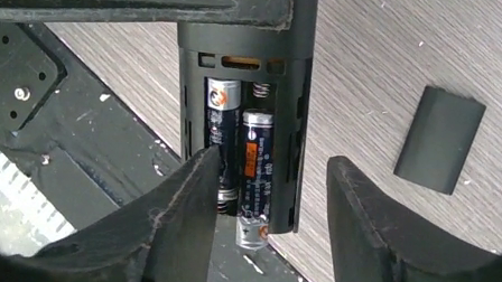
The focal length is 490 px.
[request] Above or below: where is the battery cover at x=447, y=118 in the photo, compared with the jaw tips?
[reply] above
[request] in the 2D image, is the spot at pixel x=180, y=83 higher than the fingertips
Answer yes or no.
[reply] yes
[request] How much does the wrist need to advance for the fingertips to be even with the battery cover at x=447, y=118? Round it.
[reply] 11 centimeters
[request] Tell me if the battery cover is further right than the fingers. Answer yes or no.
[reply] yes
